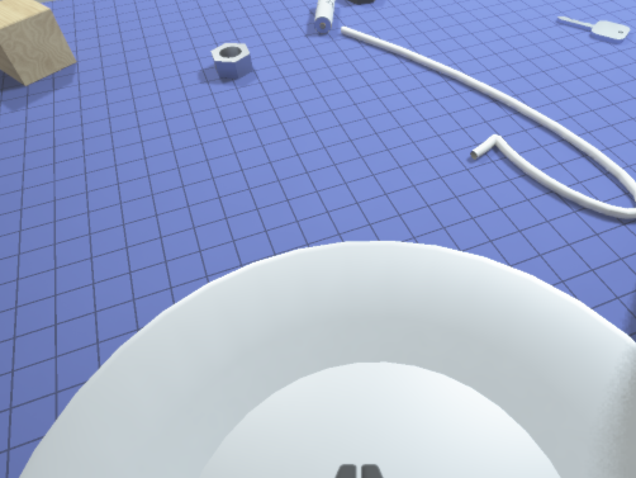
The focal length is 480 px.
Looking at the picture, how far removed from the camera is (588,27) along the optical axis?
369mm

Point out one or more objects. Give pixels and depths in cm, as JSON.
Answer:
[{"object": "battery", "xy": [324, 12], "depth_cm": 38.6}, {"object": "nut", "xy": [232, 65], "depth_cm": 34.7}, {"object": "key", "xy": [601, 29], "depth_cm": 36.3}, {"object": "block", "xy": [22, 38], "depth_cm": 34.9}]

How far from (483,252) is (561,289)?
0.131 ft

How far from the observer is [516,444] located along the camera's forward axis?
171 mm

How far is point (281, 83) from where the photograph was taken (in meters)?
0.35

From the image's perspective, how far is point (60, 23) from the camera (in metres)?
0.43

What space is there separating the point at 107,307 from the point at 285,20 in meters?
0.29

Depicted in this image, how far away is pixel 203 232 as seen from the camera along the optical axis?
0.26 metres

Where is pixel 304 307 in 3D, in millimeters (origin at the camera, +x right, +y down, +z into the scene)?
(-6, 30, 207)

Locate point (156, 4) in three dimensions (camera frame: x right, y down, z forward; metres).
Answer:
(-0.145, -0.211, 0.445)

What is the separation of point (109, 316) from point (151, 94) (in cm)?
18.5

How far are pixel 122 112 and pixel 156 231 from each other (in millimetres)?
121

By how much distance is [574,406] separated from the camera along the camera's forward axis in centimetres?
17.2

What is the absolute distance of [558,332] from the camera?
185mm

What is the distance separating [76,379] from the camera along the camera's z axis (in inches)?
8.20
